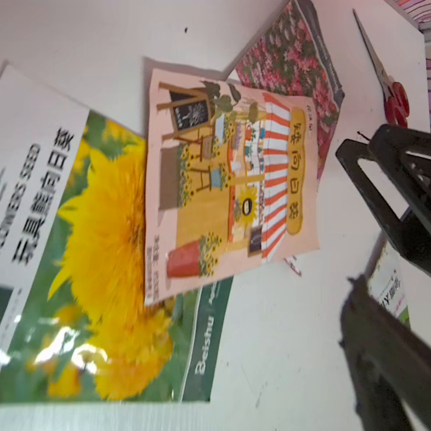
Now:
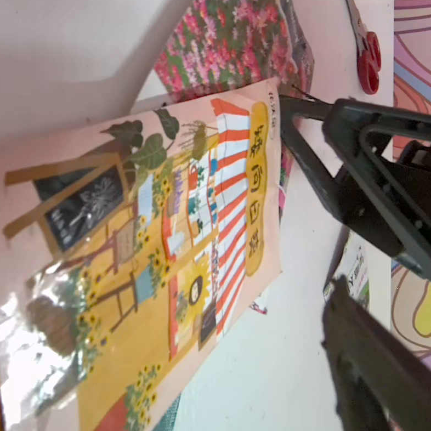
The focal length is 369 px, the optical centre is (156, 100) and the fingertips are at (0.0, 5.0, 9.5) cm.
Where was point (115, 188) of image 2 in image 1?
[204, 112]
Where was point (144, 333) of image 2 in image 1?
[213, 208]
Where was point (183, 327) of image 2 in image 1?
[237, 226]
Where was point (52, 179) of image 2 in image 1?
[177, 93]
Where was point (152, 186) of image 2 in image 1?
[223, 122]
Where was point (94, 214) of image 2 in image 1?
[193, 119]
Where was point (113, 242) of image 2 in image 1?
[201, 142]
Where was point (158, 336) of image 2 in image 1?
[222, 218]
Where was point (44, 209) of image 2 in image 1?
[172, 105]
